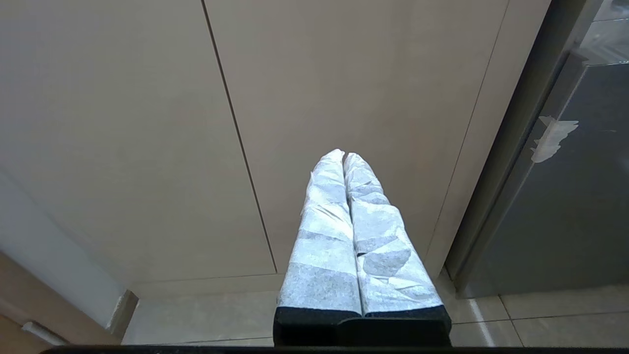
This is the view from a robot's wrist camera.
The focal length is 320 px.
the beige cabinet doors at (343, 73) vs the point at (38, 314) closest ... The beige cabinet doors at (343, 73)
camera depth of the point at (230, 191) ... 29.1 in
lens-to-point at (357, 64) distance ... 21.2 in
